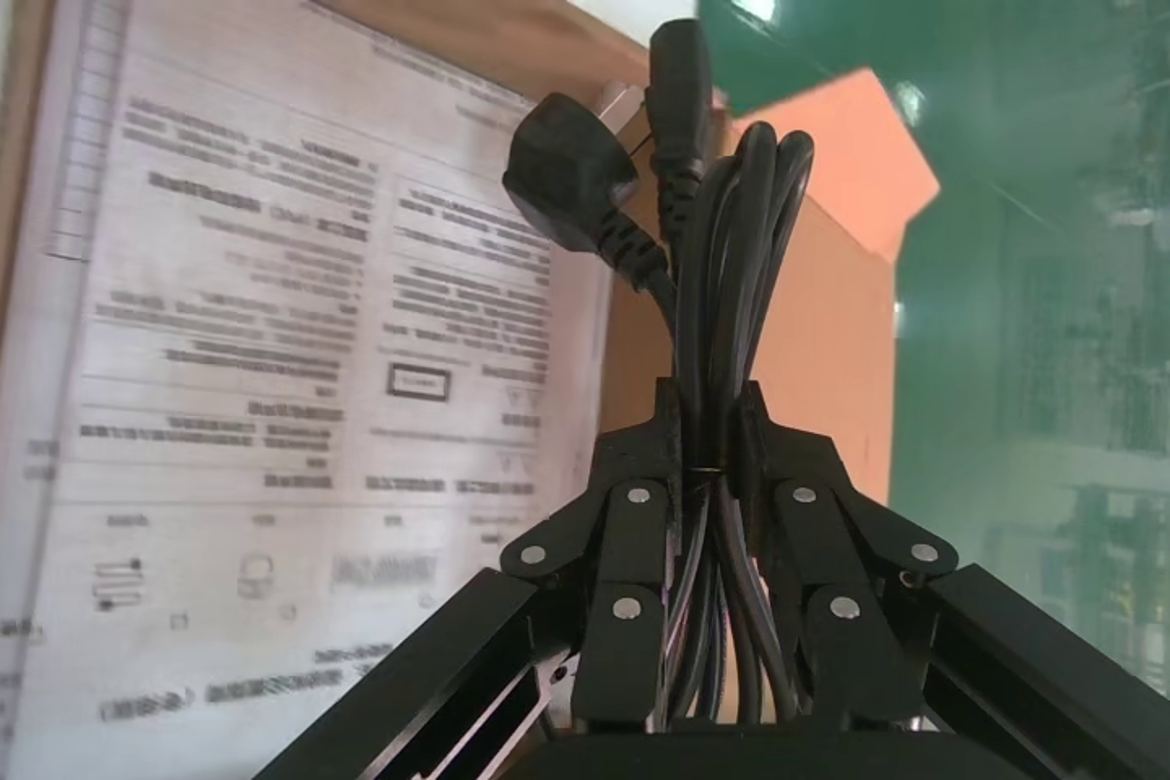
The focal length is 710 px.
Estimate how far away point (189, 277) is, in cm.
17.7
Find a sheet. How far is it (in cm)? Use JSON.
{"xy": [272, 374], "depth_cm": 19.2}
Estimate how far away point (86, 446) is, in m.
0.16
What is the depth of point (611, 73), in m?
0.24
